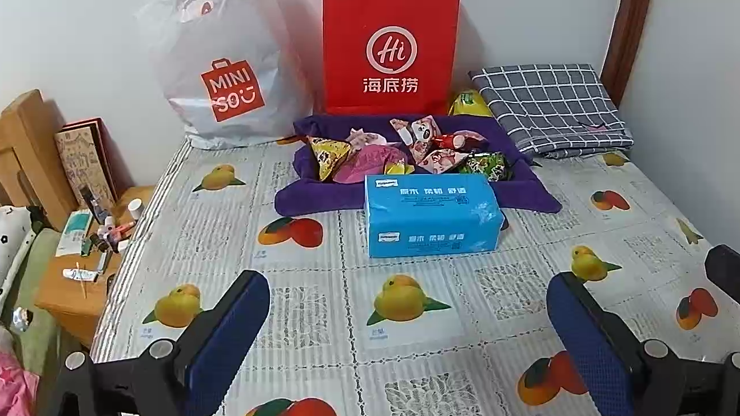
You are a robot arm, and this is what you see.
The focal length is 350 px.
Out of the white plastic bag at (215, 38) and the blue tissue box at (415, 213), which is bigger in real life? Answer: white plastic bag
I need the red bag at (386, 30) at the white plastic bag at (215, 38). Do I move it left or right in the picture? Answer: left
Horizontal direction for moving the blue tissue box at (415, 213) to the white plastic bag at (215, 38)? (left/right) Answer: left
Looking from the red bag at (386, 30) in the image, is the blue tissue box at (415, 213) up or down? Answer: down
